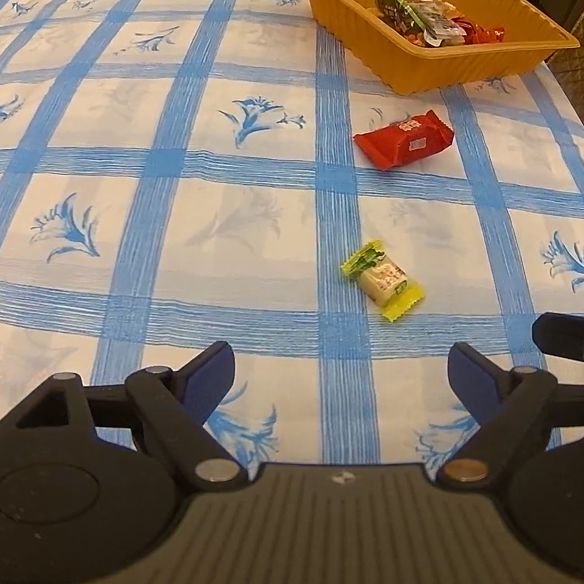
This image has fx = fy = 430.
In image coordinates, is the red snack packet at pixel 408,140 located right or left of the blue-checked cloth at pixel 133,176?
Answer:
right
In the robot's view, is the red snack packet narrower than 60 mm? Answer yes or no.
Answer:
yes
